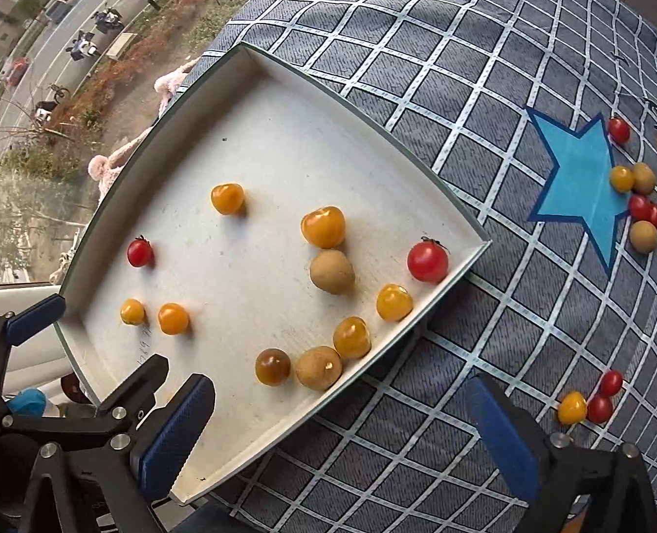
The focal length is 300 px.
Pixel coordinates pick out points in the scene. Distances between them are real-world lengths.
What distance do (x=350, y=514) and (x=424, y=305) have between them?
18.0 cm

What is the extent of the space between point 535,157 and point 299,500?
0.311 meters

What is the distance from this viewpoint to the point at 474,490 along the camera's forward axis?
161mm

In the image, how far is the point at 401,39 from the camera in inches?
7.07

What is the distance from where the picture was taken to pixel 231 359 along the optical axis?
189mm

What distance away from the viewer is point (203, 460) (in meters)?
0.194

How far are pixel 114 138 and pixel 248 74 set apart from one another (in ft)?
4.920

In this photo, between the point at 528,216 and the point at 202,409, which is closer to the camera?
the point at 202,409

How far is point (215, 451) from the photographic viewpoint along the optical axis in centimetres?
19.2

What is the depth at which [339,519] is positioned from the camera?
17.7cm

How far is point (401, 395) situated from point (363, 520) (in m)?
0.121

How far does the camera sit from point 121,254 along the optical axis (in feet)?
0.686

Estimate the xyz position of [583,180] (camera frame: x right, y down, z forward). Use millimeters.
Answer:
(184, -68, 154)

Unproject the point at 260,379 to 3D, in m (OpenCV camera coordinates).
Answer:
(-0.042, 0.069, 0.173)

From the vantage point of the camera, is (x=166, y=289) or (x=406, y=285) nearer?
(x=406, y=285)

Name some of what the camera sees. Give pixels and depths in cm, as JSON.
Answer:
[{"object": "red cherry tomato", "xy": [140, 252], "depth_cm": 19.0}, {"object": "blue star", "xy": [577, 188], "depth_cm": 15.5}, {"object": "chequered grey cloth", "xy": [445, 80], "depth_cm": 17.3}, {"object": "white tray", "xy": [298, 85], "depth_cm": 17.1}, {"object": "brown longan", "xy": [332, 272], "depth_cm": 15.8}, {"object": "large orange tomato", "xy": [323, 227], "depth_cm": 16.1}]

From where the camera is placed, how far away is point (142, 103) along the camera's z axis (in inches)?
43.90
